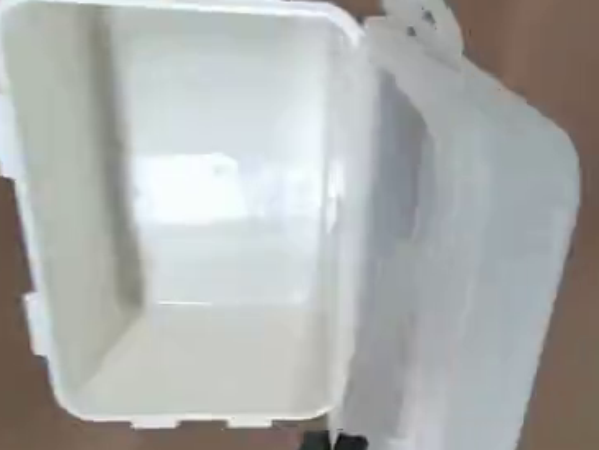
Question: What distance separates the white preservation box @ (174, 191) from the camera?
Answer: around 0.389 m

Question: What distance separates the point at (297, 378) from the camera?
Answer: around 0.369 m

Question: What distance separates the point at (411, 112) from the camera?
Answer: around 0.150 m

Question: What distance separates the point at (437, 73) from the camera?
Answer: around 0.144 m

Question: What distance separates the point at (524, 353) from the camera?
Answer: around 0.143 m

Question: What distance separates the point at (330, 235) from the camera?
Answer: around 0.390 m

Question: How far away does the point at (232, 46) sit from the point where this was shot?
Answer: around 0.350 m

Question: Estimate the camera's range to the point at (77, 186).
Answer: around 0.341 m

